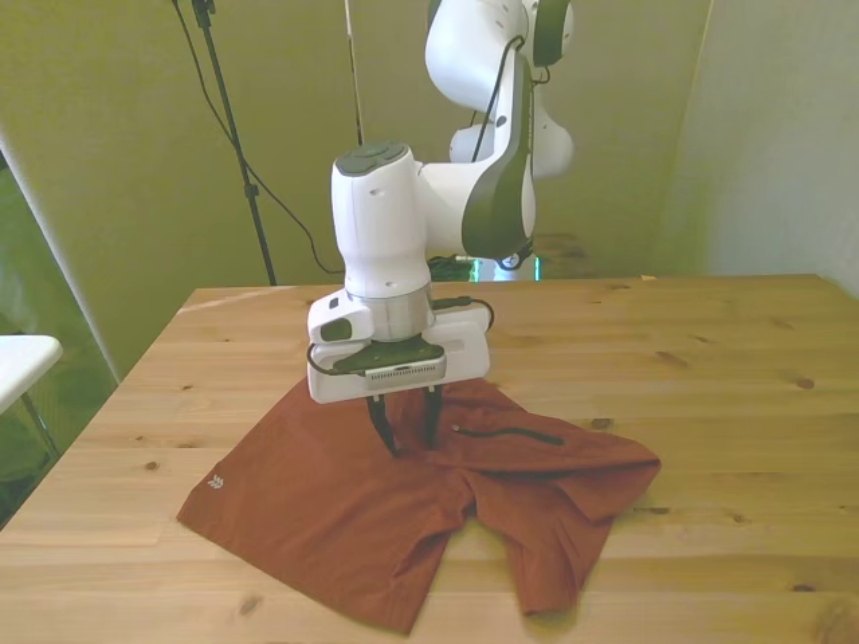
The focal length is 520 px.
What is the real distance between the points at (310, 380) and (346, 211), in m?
0.187
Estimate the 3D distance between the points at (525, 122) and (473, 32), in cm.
13.9
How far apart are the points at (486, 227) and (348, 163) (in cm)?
14.2
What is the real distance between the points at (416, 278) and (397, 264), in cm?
2.6
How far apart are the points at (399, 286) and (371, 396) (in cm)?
14.9
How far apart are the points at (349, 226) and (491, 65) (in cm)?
26.8
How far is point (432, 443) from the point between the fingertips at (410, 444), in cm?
3.0
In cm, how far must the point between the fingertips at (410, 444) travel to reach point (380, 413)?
6.8
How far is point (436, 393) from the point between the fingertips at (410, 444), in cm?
8.5
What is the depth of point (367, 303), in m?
0.502
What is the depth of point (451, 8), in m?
0.615
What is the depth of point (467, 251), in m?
0.540
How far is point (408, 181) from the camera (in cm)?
46.5
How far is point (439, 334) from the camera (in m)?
0.550
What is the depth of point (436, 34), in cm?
61.6
